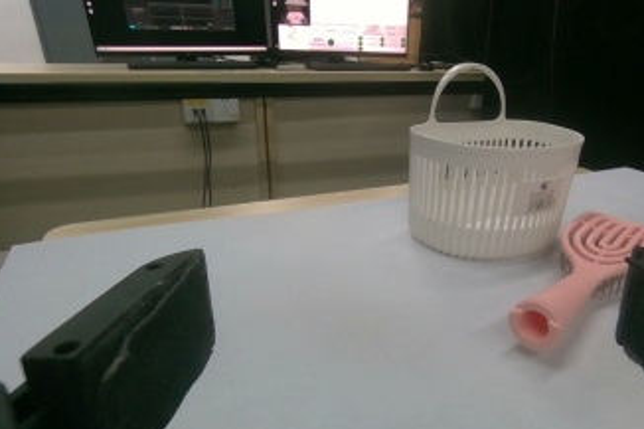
Assess: is the basket at pixel (492, 167) too wide for a finger spread of 200 mm? Reply YES or NO.
NO

In the wrist camera image, does the hairbrush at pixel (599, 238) need to be moved right or left to be at the basket at pixel (492, 167)?
left

Answer down or up: on screen, which way is the hairbrush from the basket at pixel (492, 167)?
down

